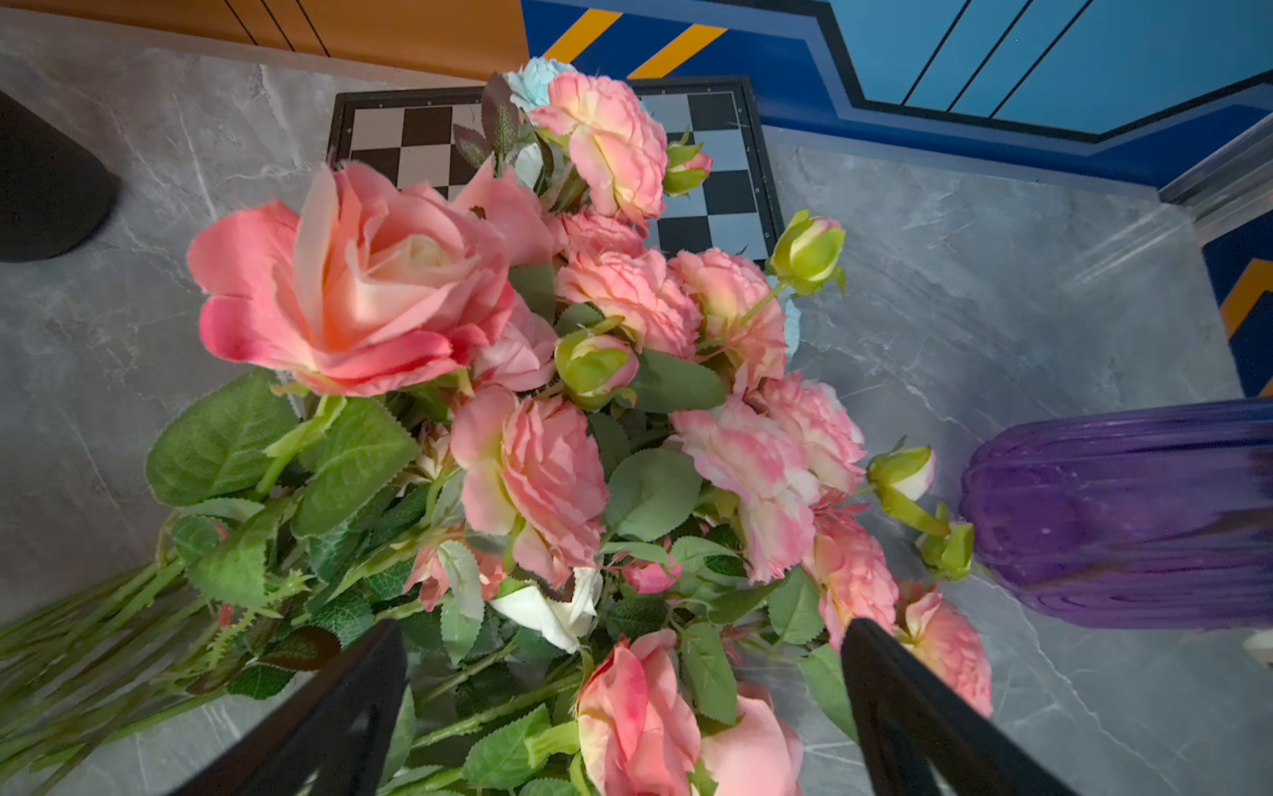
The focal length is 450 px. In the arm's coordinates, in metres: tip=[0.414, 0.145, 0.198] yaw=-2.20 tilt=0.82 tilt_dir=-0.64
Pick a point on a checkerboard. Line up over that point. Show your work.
Checkerboard: pixel (391, 128)
Going straight down, the gripper lands at: (621, 598)
Error right in the picture ≈ -0.171 m
Error up in the picture ≈ 0.292 m
Picture right, in the arm's axes = (cos(yaw), sin(yaw)) = (cos(-2.20), sin(-2.20)) = (-0.589, -0.808)
Picture up, in the arm's axes = (-sin(yaw), cos(yaw)) = (0.808, -0.589)
Move = error right × picture right + error up × picture up = -0.171 × (-0.589, -0.808) + 0.292 × (0.808, -0.589) = (0.337, -0.034) m
Goal = tip + move = (0.414, 0.145) + (0.337, -0.034) = (0.751, 0.111) m
Length of the move = √(0.337² + (-0.034)²) = 0.339 m
Lined up already (within 0.02 m)? 0.339 ≥ 0.02, so no
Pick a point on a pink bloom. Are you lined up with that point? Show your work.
Pink bloom: pixel (744, 452)
Going straight down, the gripper lands at: (621, 598)
Error right in the picture ≈ 0.049 m
Error up in the picture ≈ 0.054 m
Picture right, in the arm's axes = (cos(yaw), sin(yaw)) = (cos(-2.20), sin(-2.20)) = (-0.589, -0.808)
Picture up, in the arm's axes = (-sin(yaw), cos(yaw)) = (0.808, -0.589)
Move = error right × picture right + error up × picture up = 0.049 × (-0.589, -0.808) + 0.054 × (0.808, -0.589) = (0.015, -0.071) m
Goal = tip + move = (0.414, 0.145) + (0.015, -0.071) = (0.429, 0.074) m
Length of the move = √(0.015² + (-0.071)²) = 0.073 m
Lined up (within 0.02 m)? 0.073 ≥ 0.02, so no
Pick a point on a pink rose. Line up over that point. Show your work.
Pink rose: pixel (364, 294)
Going straight down, the gripper lands at: (621, 598)
Error right in the picture ≈ -0.066 m
Error up in the picture ≈ 0.074 m
Picture right, in the arm's axes = (cos(yaw), sin(yaw)) = (cos(-2.20), sin(-2.20)) = (-0.589, -0.808)
Picture up, in the arm's axes = (-sin(yaw), cos(yaw)) = (0.808, -0.589)
Move = error right × picture right + error up × picture up = -0.066 × (-0.589, -0.808) + 0.074 × (0.808, -0.589) = (0.099, 0.010) m
Goal = tip + move = (0.414, 0.145) + (0.099, 0.010) = (0.513, 0.155) m
Length of the move = √(0.099² + 0.010²) = 0.100 m
Lined up already (within 0.02 m)? 0.100 ≥ 0.02, so no
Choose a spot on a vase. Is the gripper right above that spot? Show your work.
Vase: pixel (1120, 509)
Going straight down, the gripper lands at: (621, 598)
Error right in the picture ≈ 0.227 m
Error up in the picture ≈ 0.039 m
Picture right, in the arm's axes = (cos(yaw), sin(yaw)) = (cos(-2.20), sin(-2.20)) = (-0.589, -0.808)
Picture up, in the arm's axes = (-sin(yaw), cos(yaw)) = (0.808, -0.589)
Move = error right × picture right + error up × picture up = 0.227 × (-0.589, -0.808) + 0.039 × (0.808, -0.589) = (-0.102, -0.206) m
Goal = tip + move = (0.414, 0.145) + (-0.102, -0.206) = (0.312, -0.061) m
Length of the move = √((-0.102)² + (-0.206)²) = 0.230 m
Lined up (within 0.02 m)? 0.230 ≥ 0.02, so no
